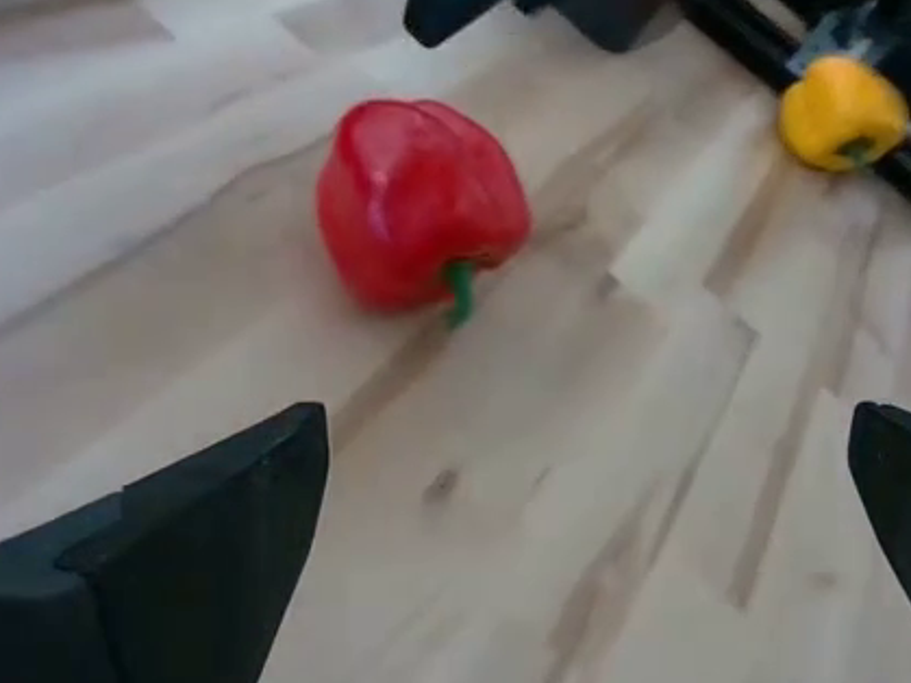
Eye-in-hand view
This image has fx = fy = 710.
[request] If a robot told to pick up whichever of the yellow pepper located at column 844, row 116 or the red pepper located at column 425, row 218 is on the right grabbed the wrong one, which did it grab?
[reply] the red pepper
[request] A rope from the camera is just long enough to reach the red pepper located at column 425, row 218. Would it reach the yellow pepper located at column 844, row 116 too?
[reply] no
[request] From the camera's view, which side of the yellow pepper located at column 844, row 116 should I push, left or right, to slide it away from the red pepper located at column 425, row 218?
[reply] left
[request] Would the camera flash's light be stronger by the time it reached the yellow pepper located at column 844, row 116 than at the red pepper located at column 425, row 218?
[reply] no
